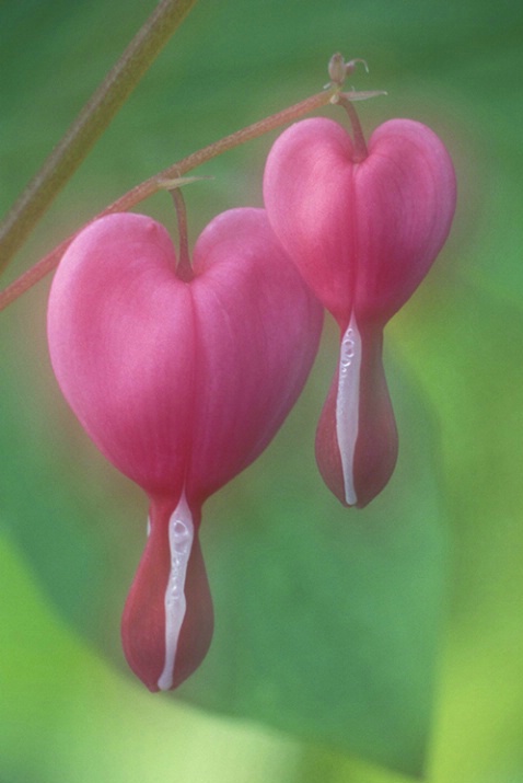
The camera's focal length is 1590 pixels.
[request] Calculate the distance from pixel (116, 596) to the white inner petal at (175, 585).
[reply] Pixel (116, 596) and the white inner petal at (175, 585) sit about 0.7 cm from each other.
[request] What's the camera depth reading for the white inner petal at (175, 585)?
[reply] The distance from the camera to the white inner petal at (175, 585) comes out to 11.2 cm.
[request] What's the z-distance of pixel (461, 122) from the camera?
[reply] In this image, the depth of pixel (461, 122) is roughly 11.6 cm.
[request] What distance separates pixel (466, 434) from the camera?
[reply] The camera is separated from pixel (466, 434) by 11.8 cm.
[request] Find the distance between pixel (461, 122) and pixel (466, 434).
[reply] The straight-line distance between pixel (461, 122) and pixel (466, 434) is 2.3 cm.
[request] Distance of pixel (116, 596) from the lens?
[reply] The distance between the lens and pixel (116, 596) is 11.7 cm.
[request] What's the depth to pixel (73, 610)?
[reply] The range from the camera to pixel (73, 610) is 11.9 cm.
